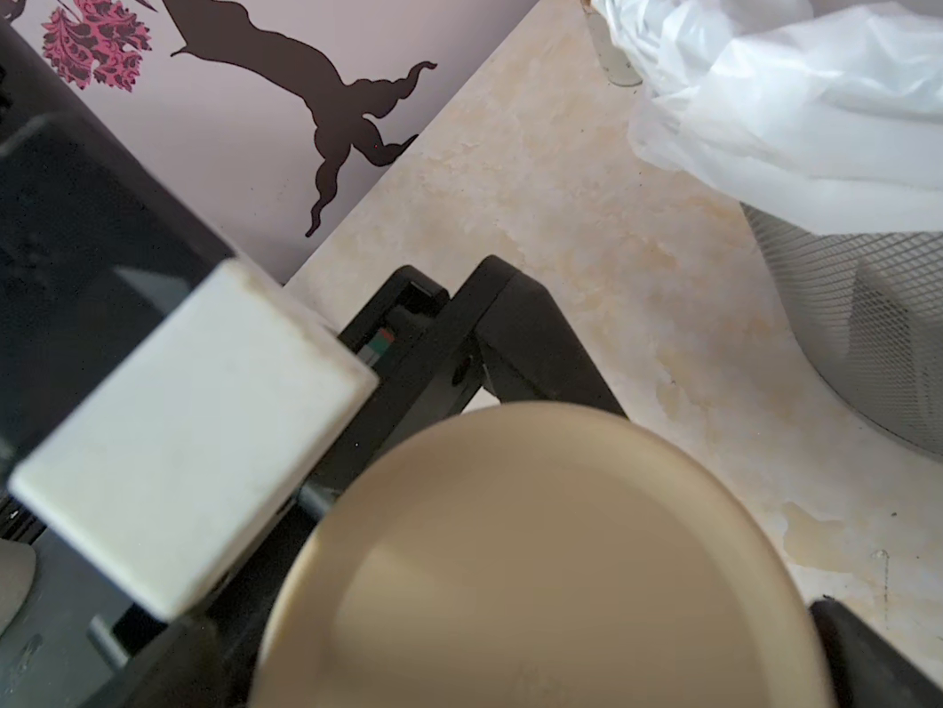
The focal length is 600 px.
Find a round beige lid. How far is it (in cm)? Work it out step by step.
Location: (542, 673)
Edge pixels: (268, 630), (814, 630)
Size in pixels = 814 − 268 = 546 px
Real size ≈ 7.9 cm
Distance = focal length × real size ÷ size in pixels = 600 × 7.9 ÷ 546 = 8.7 cm
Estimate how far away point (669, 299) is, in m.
0.44
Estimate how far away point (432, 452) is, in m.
0.09
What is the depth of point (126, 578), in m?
0.06
